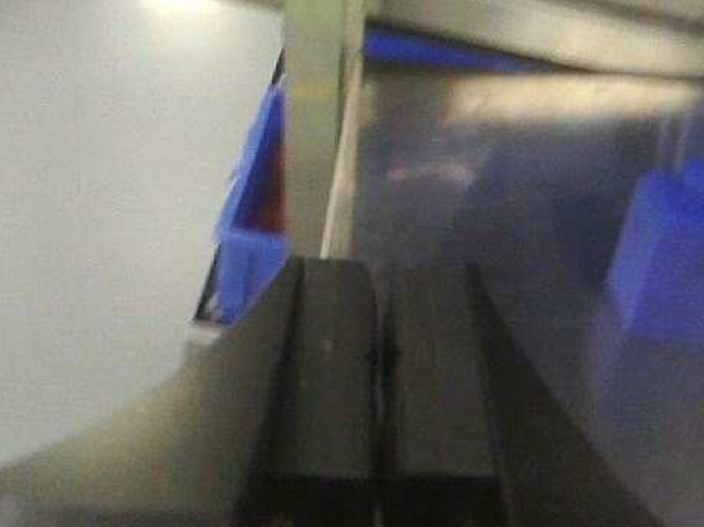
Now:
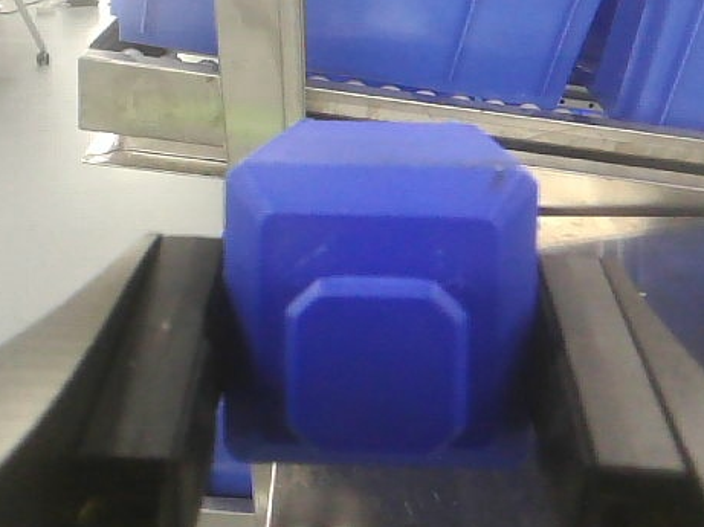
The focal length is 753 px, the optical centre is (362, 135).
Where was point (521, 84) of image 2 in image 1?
out of view
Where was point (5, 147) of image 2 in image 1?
[50, 11]
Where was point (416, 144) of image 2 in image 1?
moved
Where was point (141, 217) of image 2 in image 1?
[181, 91]
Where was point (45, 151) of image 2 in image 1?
[89, 19]
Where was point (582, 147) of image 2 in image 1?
[664, 13]
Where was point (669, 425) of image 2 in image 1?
on the gripper
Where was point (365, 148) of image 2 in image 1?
moved
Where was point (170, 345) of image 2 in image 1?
on the gripper
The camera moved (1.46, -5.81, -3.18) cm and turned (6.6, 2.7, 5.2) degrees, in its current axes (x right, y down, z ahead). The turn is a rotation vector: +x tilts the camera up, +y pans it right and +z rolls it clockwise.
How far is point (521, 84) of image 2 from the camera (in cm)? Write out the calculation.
Same point in image 1: out of view, so can't triangulate
Depth: about 73.0 cm
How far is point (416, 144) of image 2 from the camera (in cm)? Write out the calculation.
Same point in image 1: it moved, so can't triangulate
Depth: about 11.2 cm
